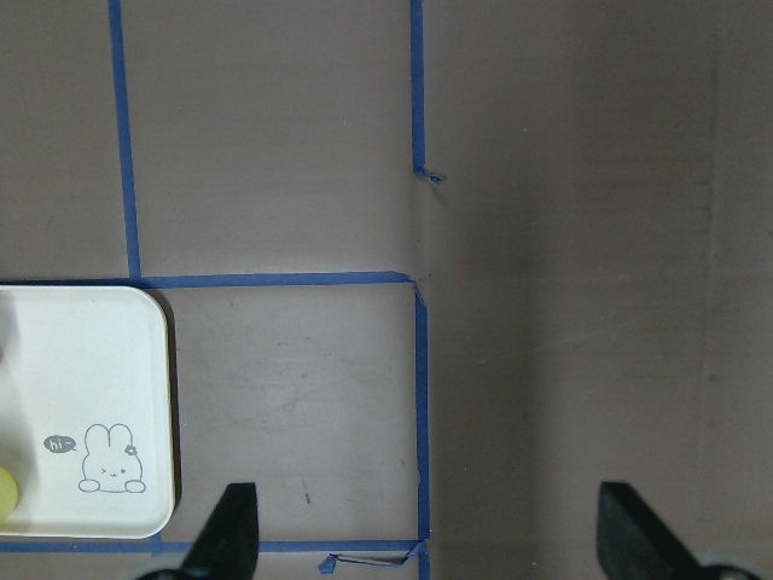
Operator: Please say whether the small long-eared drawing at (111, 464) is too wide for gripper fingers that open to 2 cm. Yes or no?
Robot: Yes.
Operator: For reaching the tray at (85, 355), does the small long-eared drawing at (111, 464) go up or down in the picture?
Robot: up
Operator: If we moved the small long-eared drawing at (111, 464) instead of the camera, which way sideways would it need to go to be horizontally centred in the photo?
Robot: right
